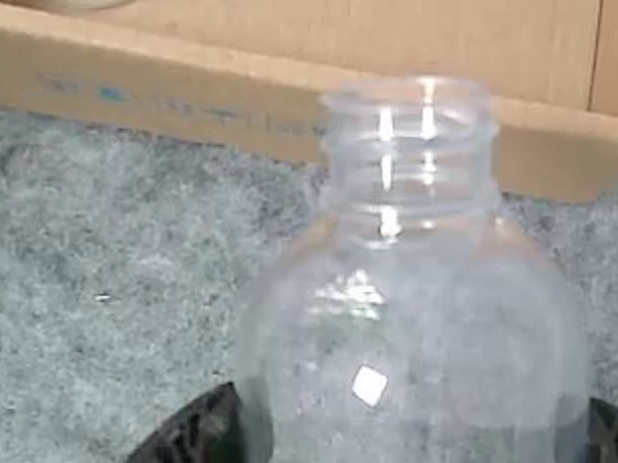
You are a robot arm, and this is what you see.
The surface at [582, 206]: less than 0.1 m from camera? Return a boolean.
False
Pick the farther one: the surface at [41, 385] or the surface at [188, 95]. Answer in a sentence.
The more distant is the surface at [41, 385].
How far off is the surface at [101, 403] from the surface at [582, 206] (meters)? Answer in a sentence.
The distance is about 0.123 m.
